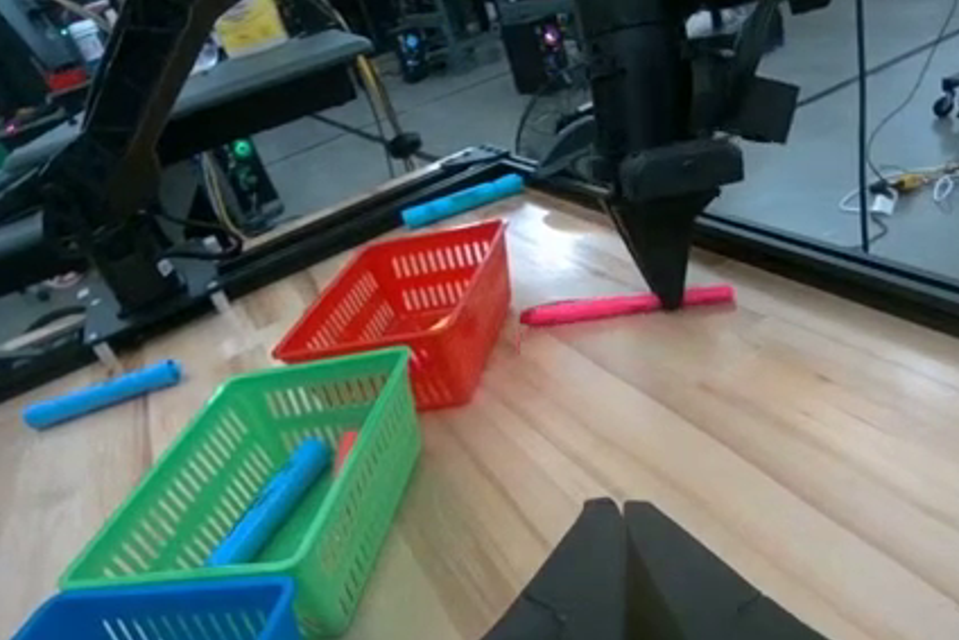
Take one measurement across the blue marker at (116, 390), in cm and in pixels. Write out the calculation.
Physical span ≈ 12.4 cm
Endpoints: (24, 420), (179, 370)
Apparent span = √((179 - 24)² + (420 - 370)²) = 163 px
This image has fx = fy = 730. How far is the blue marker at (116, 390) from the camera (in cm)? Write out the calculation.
Depth = focal length · physical span / apparent span = 730 · 12.4 / 163 = 55.5 cm
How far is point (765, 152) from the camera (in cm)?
312.8
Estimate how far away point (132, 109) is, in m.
0.54
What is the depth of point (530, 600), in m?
0.07
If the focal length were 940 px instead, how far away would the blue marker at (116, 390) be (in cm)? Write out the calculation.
Depth = focal length · physical span / apparent span = 940 · 12.4 / 163 = 71.5 cm
